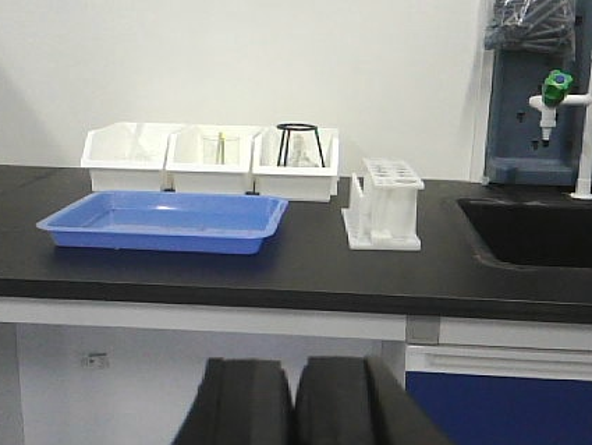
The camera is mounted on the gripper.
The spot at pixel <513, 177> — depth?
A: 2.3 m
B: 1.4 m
B
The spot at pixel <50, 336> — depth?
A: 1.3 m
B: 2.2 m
A
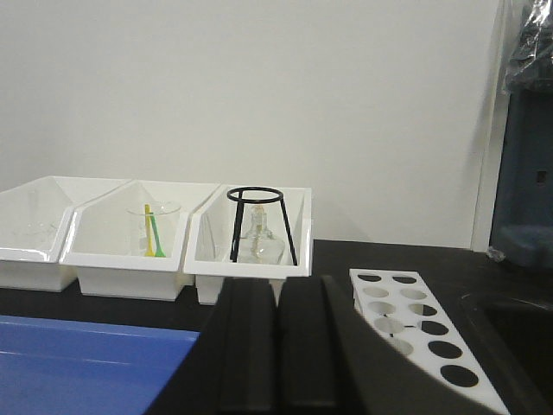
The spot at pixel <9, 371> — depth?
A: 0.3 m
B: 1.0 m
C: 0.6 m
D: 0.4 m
D
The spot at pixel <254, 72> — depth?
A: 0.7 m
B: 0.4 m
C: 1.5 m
A
